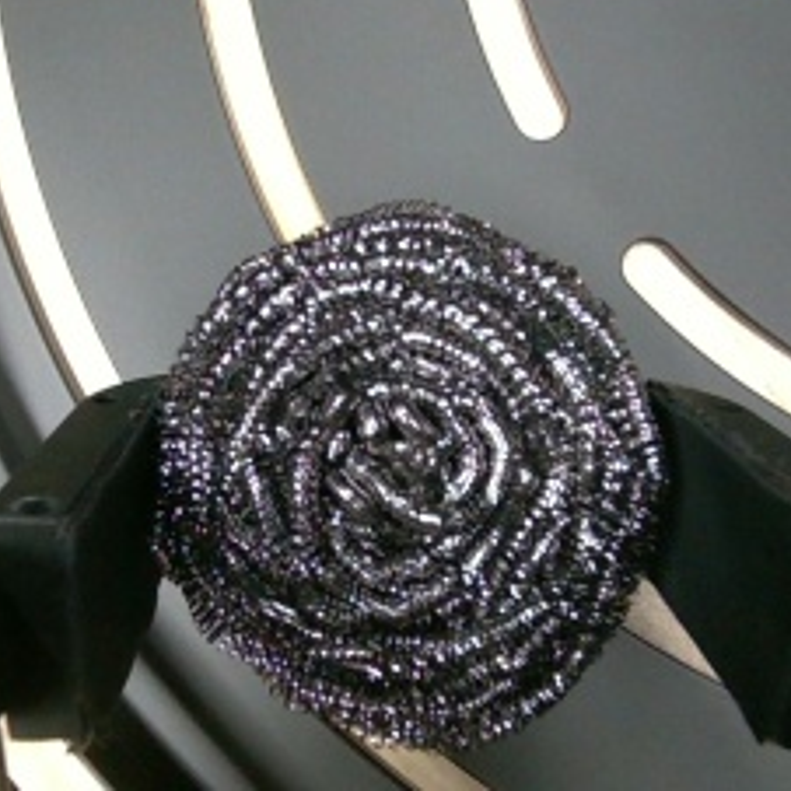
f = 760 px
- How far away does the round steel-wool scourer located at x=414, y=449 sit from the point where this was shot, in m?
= 0.078
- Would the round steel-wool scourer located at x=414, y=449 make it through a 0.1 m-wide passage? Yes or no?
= Yes
